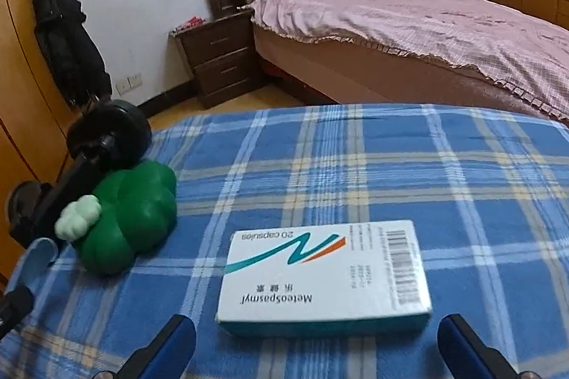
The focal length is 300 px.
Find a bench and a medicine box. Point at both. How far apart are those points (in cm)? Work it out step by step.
Bench: pixel (506, 197), depth ≈ 16.2 cm
Medicine box: pixel (324, 278), depth ≈ 12.1 cm
Offset across the image ≈ 12.7 cm
Depth offset = 16.2 - 12.1 = 4.1 cm
Straight-line distance = sqrt(offset across the image^2 + depth offset^2) = sqrt(12.7^2 + 4.1^2) = 13.3 cm
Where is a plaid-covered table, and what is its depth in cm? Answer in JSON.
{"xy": [481, 168], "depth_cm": 18.1}
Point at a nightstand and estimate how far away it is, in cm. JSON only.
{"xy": [218, 58], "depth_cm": 137.2}
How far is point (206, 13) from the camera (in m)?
1.405
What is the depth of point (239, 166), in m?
0.211
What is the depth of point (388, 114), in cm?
23.4
